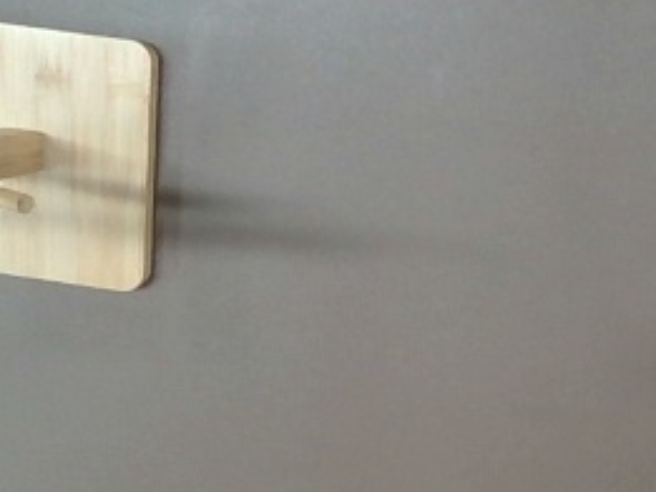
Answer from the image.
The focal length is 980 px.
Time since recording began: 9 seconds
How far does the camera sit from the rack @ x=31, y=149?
About 25.5 inches
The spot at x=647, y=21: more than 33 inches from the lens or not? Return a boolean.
False
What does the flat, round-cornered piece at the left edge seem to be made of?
It seems to be made of light-coloured wood, possibly bamboo.
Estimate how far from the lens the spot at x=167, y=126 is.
About 25.6 inches
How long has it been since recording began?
It has been 9 seconds since recording began.
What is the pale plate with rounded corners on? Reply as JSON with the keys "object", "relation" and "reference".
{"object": "pale plate with rounded corners", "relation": "on", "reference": "plain grey surface"}
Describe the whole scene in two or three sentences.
A light wooden piece with rounded corners is partly in view at the left edge, with peg-like parts in front of it. Soft dark shadows stretch to the right from it. The rest of the view is a plain, empty grey surface.
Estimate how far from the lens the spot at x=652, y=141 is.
About 22.7 inches
